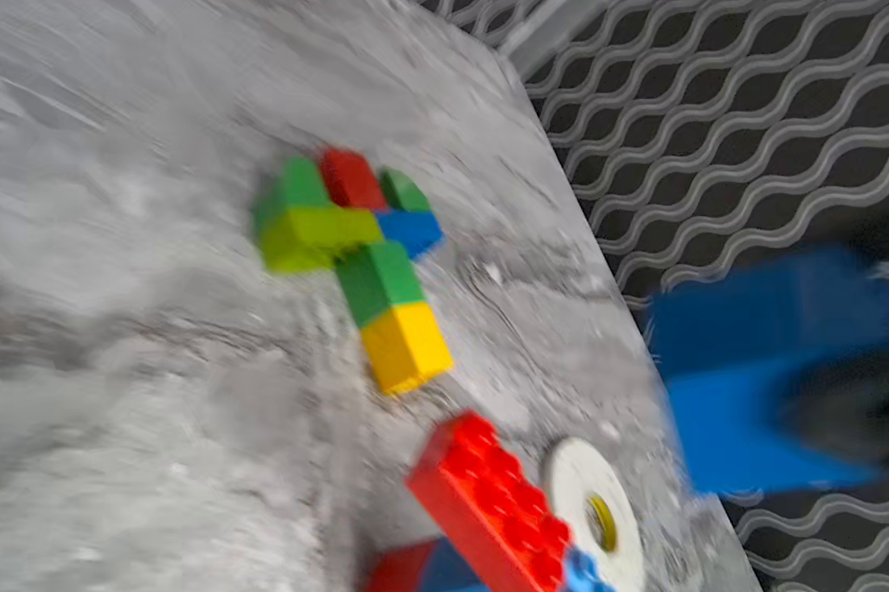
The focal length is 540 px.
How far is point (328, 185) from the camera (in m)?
0.31
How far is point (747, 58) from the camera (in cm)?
62.3
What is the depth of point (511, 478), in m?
0.20
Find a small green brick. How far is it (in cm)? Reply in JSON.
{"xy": [379, 280], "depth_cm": 30.1}
